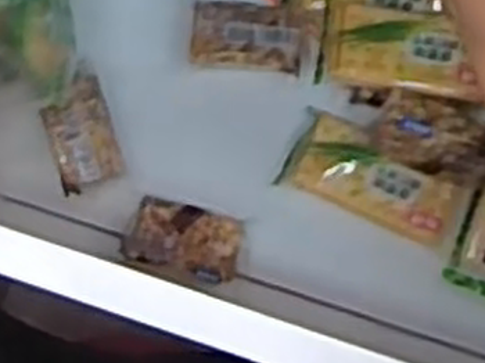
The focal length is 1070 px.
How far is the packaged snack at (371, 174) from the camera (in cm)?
75.4
